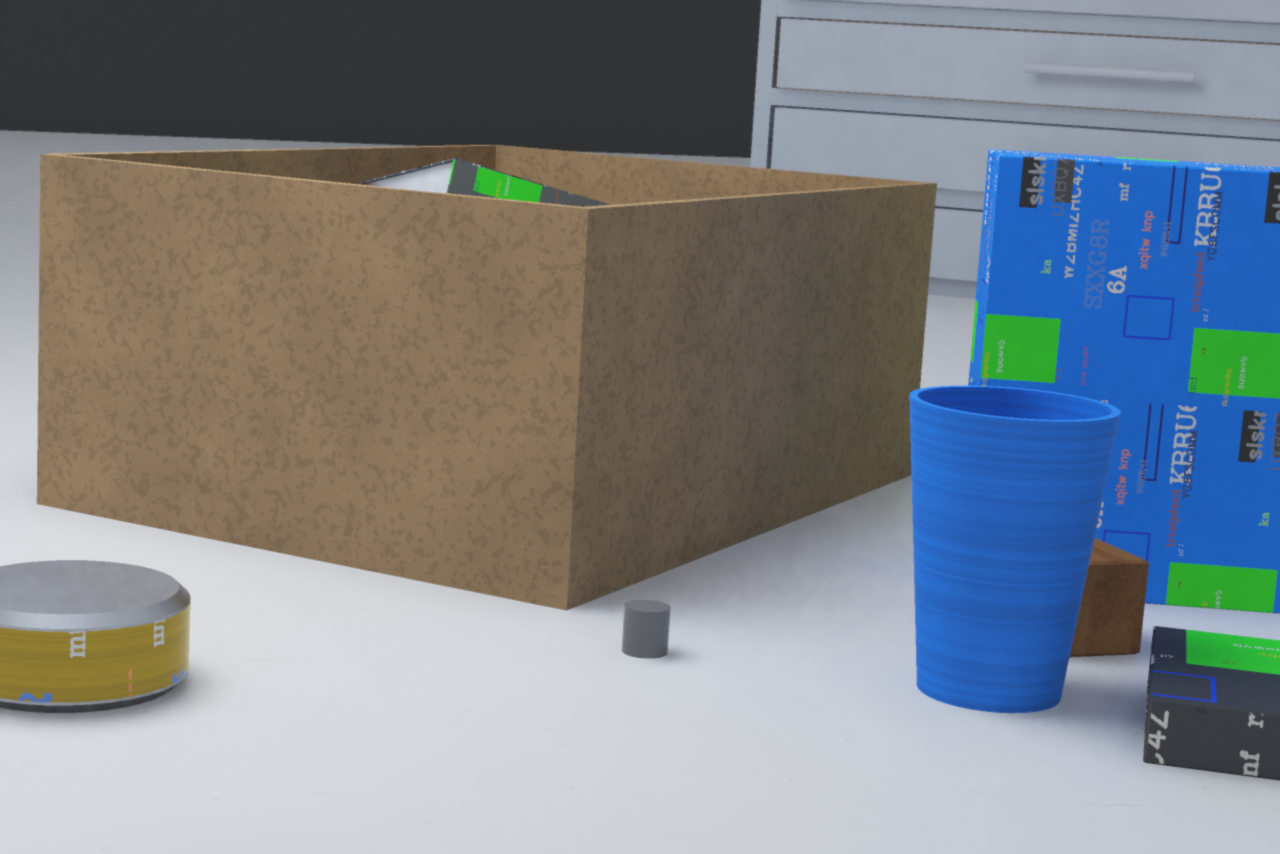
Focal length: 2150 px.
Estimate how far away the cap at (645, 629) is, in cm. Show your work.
True span ≈ 2.3 cm
Endpoints: (644, 658), (647, 600)
Span in pixels = √((647 − 644)² + (658 − 600)²) = 58 px
Distance from the camera = focal length × true span / span in pixels = 2150 × 2.3 / 58 = 85.3 cm
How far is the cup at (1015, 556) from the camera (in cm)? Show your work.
True span ≈ 12.9 cm
Endpoints: (1015, 388), (1015, 712)
Span in pixels = 712 − 388 = 324 px
Distance from the camera = focal length × true span / span in pixels = 2150 × 12.9 / 324 = 85.6 cm
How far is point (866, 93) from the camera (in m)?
2.247
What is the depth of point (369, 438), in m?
0.950
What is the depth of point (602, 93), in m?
4.798
